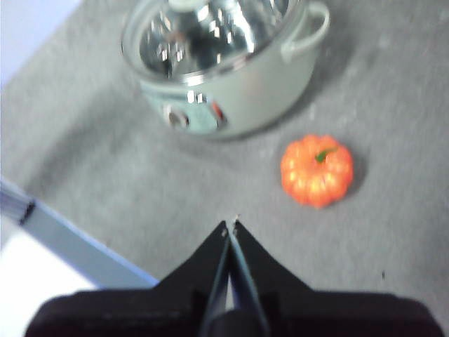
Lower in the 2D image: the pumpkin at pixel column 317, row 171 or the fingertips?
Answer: The fingertips
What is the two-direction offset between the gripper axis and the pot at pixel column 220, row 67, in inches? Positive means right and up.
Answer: (-0.4, 2.0)
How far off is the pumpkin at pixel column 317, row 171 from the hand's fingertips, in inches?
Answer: 9.0
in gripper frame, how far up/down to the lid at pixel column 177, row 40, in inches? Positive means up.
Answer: 3.1
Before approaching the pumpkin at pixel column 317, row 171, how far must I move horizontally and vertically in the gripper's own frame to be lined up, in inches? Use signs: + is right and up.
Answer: (3.7, -2.2)
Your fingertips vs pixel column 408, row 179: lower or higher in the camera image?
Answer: Lower
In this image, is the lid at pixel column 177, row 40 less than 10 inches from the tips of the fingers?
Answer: No
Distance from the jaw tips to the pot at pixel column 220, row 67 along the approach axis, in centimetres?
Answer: 24.0
